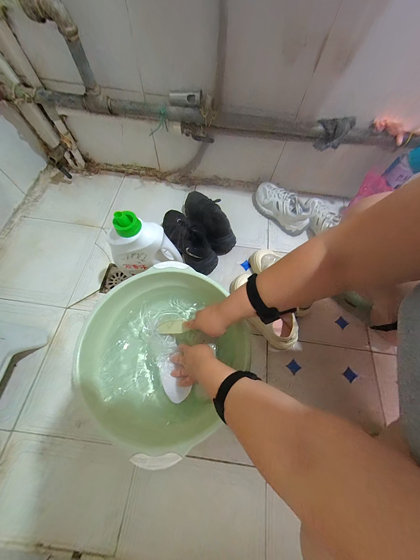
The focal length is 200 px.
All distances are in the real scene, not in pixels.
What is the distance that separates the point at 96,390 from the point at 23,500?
26.8cm

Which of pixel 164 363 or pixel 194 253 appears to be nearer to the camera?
pixel 164 363

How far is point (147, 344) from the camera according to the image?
20.43 inches

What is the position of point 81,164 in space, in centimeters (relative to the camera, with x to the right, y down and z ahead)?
(-51.9, -46.9, 79.8)

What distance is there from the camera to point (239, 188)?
83.5 centimetres

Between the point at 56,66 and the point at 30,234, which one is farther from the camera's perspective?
the point at 30,234

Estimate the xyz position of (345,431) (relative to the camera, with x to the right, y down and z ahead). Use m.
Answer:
(0.133, 0.149, 0.193)

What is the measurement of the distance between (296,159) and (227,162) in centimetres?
24.4

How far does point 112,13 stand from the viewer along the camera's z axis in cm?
45.5

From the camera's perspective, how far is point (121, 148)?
73.4 centimetres

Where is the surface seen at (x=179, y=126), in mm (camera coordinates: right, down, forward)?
(-89, -455, 583)

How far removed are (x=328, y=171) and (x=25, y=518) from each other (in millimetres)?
1244

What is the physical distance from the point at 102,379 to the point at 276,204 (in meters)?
0.752

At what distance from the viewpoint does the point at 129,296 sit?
1.631 ft

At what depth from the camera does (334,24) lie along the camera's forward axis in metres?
0.350

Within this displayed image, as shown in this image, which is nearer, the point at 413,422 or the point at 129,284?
the point at 413,422

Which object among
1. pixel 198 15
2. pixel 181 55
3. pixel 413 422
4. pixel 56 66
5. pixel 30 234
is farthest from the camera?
pixel 30 234

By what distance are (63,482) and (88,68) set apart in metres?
0.978

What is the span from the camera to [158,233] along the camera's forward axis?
448mm

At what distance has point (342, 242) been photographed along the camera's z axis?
244 millimetres

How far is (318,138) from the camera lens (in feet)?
1.891

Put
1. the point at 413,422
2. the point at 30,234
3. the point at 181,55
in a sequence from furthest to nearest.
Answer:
the point at 30,234 > the point at 181,55 > the point at 413,422

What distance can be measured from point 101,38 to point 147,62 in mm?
117
